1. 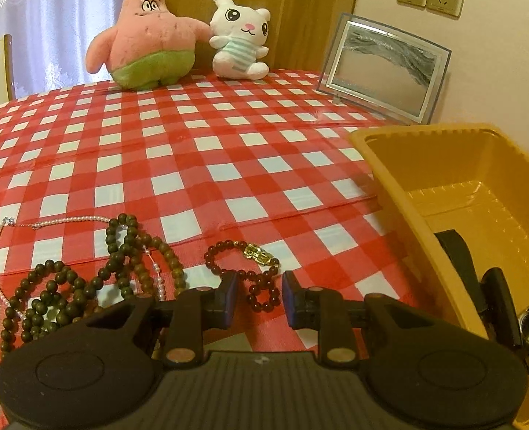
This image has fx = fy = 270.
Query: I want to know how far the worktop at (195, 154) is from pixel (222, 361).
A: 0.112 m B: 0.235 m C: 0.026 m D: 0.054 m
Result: B
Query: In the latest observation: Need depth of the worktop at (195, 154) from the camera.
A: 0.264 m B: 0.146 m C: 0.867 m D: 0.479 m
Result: A
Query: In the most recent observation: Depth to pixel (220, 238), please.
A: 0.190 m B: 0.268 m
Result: A
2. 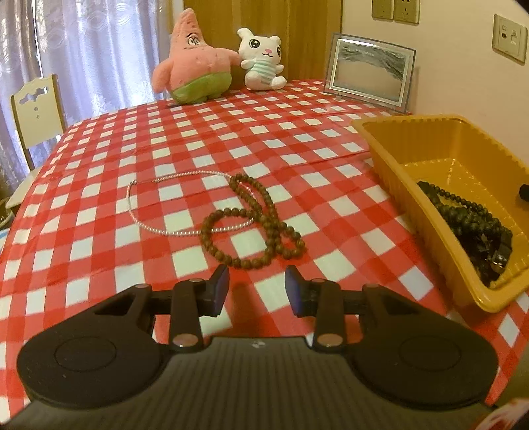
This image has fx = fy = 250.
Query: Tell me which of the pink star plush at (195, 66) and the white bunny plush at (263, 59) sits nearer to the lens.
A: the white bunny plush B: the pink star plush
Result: B
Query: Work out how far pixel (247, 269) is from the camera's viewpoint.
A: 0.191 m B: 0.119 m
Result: A
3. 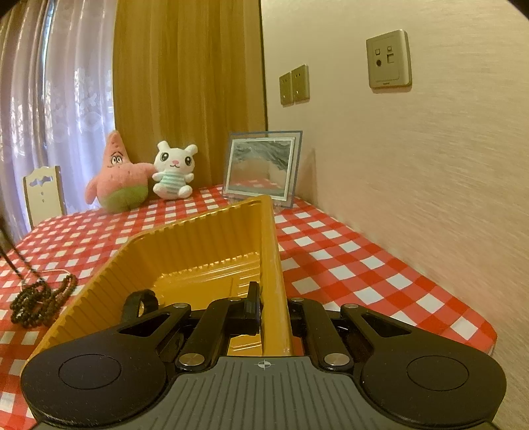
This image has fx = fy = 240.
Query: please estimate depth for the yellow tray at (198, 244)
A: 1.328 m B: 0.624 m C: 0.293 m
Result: C
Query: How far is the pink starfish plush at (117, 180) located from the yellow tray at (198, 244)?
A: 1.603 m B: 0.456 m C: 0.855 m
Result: B
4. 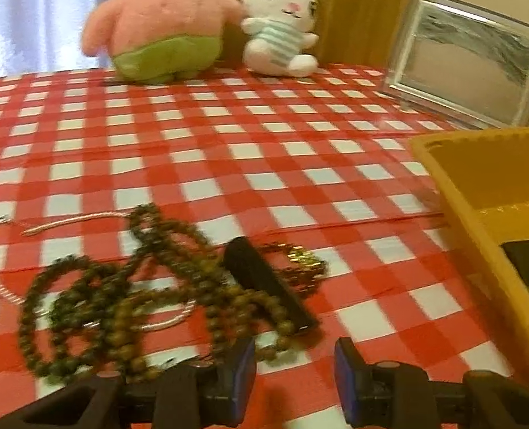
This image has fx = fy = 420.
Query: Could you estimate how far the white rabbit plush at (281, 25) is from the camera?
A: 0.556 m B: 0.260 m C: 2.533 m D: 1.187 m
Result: A
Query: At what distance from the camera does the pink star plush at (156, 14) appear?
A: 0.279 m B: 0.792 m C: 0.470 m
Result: C
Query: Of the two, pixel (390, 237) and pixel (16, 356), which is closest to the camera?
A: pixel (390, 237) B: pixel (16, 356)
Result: B
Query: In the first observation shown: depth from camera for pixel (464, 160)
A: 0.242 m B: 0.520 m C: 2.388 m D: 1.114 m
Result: A
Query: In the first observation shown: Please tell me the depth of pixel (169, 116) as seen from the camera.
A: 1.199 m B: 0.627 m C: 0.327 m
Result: C
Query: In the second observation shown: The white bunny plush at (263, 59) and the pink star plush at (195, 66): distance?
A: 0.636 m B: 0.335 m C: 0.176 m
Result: C
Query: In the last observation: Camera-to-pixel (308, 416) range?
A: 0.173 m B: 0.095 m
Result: A
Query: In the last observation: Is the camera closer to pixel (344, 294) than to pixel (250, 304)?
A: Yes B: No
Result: B
